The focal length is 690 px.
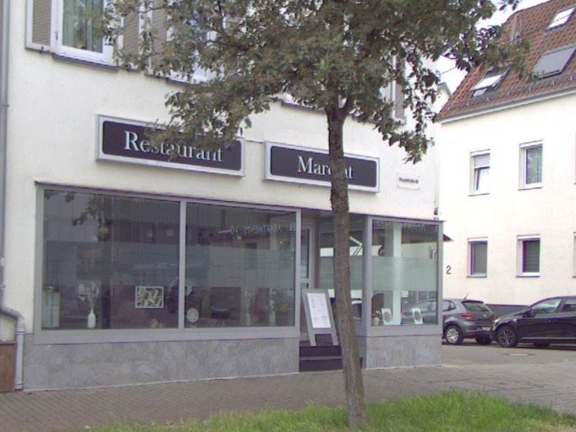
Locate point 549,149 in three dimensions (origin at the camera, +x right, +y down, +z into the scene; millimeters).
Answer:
(8400, -2034, 24633)

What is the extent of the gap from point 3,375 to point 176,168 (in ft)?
12.4

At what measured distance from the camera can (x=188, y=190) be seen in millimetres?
10182

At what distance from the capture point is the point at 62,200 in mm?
13808

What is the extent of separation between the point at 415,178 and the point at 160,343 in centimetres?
611

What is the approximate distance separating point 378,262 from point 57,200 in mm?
6470

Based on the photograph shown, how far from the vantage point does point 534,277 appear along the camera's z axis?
2465cm

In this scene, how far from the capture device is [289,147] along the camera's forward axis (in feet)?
38.2

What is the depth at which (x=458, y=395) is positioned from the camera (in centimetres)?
894

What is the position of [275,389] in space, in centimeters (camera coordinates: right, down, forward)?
(-17, 224, 932)

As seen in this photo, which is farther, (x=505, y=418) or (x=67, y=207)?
(x=67, y=207)

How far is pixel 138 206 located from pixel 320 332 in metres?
4.92

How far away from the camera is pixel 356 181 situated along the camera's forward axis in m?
12.5

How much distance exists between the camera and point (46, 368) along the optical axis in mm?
8625

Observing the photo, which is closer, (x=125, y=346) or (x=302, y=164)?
(x=125, y=346)

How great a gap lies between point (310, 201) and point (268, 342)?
2.43m

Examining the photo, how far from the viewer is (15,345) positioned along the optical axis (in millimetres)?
8383

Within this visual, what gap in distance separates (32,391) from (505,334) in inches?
626

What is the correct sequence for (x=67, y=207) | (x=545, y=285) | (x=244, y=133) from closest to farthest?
(x=244, y=133) < (x=67, y=207) < (x=545, y=285)

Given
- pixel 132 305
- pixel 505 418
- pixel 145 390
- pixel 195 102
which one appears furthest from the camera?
pixel 132 305

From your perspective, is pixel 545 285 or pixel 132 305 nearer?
pixel 132 305

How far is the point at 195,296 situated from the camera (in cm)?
1118

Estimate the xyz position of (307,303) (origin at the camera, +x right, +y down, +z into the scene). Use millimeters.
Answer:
(310, 1464, 12268)
